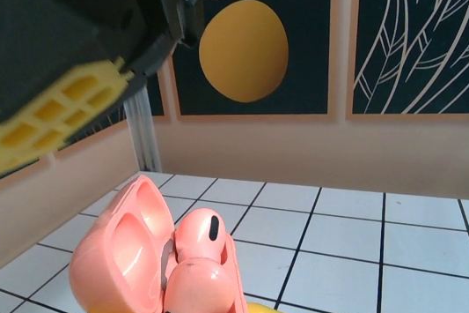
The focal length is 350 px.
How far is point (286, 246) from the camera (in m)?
0.47
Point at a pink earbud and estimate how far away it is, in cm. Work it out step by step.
Position in the image: (200, 291)
Edge pixels: (164, 299), (234, 299)
Span in the image = 234 − 164 = 70 px
Actual span ≈ 1.5 cm
Distance from the camera = focal length × actual span ÷ span in the image = 350 × 1.5 ÷ 70 = 7.5 cm
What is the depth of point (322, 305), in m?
0.37
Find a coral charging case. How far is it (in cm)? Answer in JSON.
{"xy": [115, 264], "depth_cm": 6.4}
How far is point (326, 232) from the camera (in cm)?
49.2
